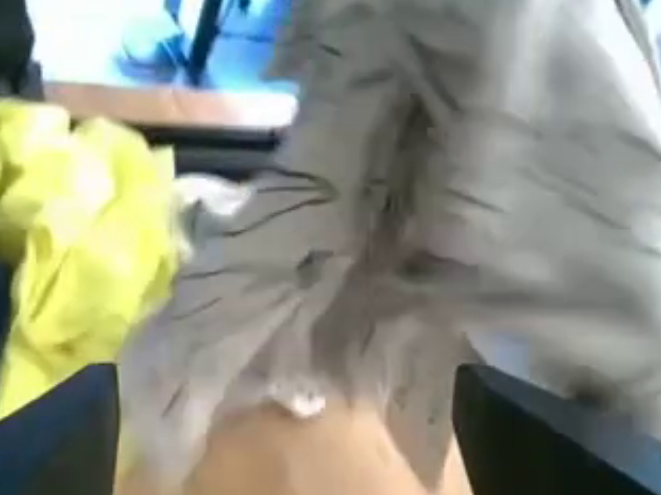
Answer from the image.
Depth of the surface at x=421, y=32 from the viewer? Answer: 199 millimetres
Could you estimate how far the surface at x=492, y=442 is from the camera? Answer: 97 millimetres
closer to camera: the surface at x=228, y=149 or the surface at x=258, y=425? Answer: The surface at x=258, y=425
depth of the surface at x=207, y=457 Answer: 438 millimetres
